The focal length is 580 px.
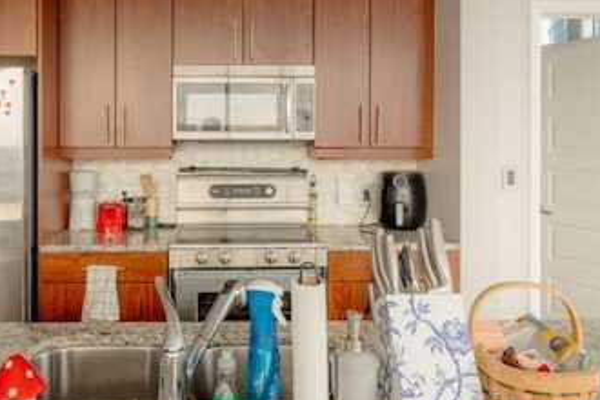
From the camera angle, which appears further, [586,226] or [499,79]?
[586,226]

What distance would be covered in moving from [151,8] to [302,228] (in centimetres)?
141

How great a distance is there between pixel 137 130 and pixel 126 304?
895 mm

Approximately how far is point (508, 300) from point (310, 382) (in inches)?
92.1

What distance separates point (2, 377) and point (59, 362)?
449mm

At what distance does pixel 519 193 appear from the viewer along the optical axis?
3081 mm

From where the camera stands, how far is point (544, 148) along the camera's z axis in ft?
12.8

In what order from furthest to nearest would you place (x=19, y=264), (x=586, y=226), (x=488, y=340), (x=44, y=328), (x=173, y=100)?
(x=586, y=226) > (x=173, y=100) > (x=19, y=264) > (x=44, y=328) > (x=488, y=340)

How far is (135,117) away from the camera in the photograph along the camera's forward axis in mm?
2945

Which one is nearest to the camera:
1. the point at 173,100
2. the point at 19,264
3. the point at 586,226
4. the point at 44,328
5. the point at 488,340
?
the point at 488,340

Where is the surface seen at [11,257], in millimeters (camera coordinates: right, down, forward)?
(-1289, 257, 2496)

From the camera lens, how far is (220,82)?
297 centimetres

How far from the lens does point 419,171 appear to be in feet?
11.1

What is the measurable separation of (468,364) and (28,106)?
7.41ft

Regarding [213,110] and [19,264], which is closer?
[19,264]

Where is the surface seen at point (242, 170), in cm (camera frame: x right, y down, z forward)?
(-32, -17, 316)

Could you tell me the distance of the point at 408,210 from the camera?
125 inches

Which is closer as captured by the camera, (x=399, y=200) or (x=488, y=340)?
(x=488, y=340)

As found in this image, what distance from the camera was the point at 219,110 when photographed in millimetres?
2990

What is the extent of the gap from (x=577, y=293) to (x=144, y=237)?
100 inches

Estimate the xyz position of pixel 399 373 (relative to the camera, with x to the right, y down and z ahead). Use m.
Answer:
(0.16, 0.29, 1.05)

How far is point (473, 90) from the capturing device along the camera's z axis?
284cm

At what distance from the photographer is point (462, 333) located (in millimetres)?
1084
